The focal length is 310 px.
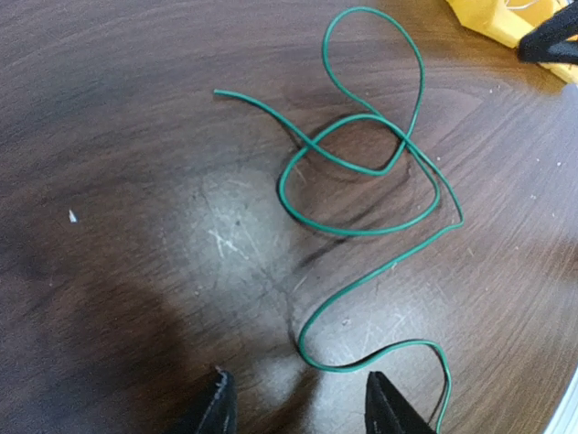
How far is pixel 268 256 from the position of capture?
110mm

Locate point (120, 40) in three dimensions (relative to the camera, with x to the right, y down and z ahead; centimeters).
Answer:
(-7.5, -7.9, 10.8)

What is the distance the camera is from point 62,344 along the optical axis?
0.08m

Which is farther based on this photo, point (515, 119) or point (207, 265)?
point (515, 119)

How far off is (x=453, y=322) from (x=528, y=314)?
0.09 metres

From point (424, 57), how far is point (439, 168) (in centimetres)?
8.5

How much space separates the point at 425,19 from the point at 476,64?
58 mm

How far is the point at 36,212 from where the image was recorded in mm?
84

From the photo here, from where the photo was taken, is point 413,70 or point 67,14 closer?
point 67,14

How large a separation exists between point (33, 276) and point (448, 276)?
17.8cm

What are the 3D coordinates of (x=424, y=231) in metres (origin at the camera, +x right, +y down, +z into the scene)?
(0.065, 0.007, 0.138)

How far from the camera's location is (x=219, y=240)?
105 millimetres

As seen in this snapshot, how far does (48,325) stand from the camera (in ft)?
0.26

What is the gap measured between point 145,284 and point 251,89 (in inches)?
3.47

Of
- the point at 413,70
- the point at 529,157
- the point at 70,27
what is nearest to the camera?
the point at 70,27

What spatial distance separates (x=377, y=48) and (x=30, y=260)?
0.20m

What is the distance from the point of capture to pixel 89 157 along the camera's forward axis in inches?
3.76

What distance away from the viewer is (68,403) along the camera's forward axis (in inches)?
2.89

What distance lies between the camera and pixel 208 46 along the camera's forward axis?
4.80 inches

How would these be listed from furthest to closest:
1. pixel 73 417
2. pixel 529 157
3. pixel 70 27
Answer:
1. pixel 529 157
2. pixel 70 27
3. pixel 73 417

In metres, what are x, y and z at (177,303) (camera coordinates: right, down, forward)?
(-0.037, 0.029, 0.096)

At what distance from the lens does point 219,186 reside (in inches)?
4.32

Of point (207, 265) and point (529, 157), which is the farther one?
point (529, 157)
